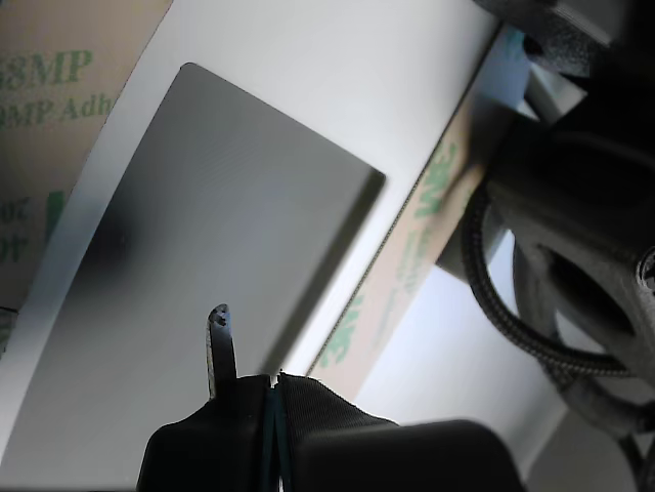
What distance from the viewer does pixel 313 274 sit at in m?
0.181

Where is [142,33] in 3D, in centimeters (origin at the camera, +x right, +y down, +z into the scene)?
(-3.3, -3.9, 10.9)

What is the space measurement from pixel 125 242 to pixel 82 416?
4.3 centimetres

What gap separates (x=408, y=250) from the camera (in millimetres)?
209

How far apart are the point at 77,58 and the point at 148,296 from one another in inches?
2.25

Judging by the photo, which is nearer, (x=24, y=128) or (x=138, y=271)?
(x=24, y=128)

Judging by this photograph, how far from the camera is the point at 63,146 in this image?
0.109m

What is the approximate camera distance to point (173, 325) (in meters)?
0.152

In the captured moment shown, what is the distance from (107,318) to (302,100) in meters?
0.061

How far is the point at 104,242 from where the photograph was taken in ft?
0.415

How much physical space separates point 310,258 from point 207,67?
2.58 inches

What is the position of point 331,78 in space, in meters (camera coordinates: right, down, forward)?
(-0.002, -0.040, 0.151)

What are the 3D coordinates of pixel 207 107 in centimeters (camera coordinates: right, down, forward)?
(-2.5, -2.9, 13.0)

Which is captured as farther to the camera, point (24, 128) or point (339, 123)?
point (339, 123)

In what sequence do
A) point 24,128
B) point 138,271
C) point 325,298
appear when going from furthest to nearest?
point 325,298 → point 138,271 → point 24,128

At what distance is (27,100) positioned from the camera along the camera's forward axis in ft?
0.323

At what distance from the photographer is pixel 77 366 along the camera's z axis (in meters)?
0.136

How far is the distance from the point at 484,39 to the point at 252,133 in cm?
8.1

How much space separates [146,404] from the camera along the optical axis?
0.158 metres

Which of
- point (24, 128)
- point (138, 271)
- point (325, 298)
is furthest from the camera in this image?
point (325, 298)

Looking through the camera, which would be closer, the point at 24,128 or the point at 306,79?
the point at 24,128

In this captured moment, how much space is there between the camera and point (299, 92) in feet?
0.478

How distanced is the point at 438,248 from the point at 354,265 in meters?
0.040
